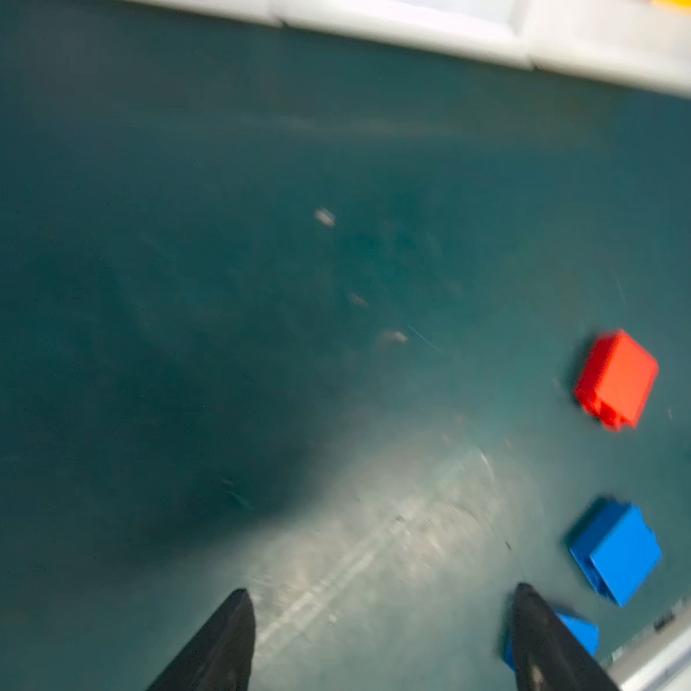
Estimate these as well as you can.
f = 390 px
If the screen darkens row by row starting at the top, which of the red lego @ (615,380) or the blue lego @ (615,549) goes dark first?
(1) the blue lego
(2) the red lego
2
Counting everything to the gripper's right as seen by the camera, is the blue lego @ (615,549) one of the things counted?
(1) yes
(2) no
1
